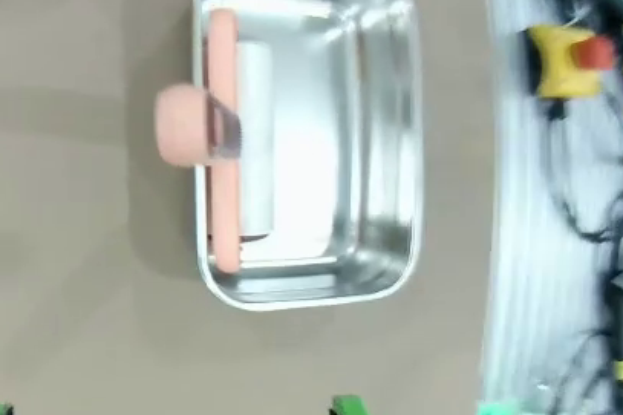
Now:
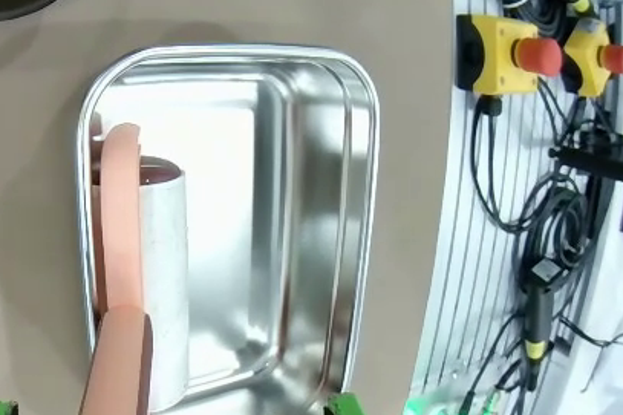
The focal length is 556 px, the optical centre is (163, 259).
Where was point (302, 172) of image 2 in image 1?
[366, 86]
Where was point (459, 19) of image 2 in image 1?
[521, 32]
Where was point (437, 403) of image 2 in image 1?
[524, 412]
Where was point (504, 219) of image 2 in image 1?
[581, 229]
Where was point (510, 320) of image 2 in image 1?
[596, 336]
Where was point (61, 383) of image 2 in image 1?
[168, 242]
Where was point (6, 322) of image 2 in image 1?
[129, 176]
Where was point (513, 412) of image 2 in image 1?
out of view
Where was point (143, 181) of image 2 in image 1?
[240, 44]
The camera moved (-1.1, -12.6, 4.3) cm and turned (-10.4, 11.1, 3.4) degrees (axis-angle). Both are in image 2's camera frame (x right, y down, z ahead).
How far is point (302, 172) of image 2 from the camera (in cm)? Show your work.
In image 1: (366, 86)
Lens distortion: too large to triangulate
Depth by eye ≈ 26.0 cm
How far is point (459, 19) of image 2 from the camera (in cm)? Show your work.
In image 1: (521, 32)
Lens distortion: too large to triangulate
Depth by eye ≈ 46.8 cm
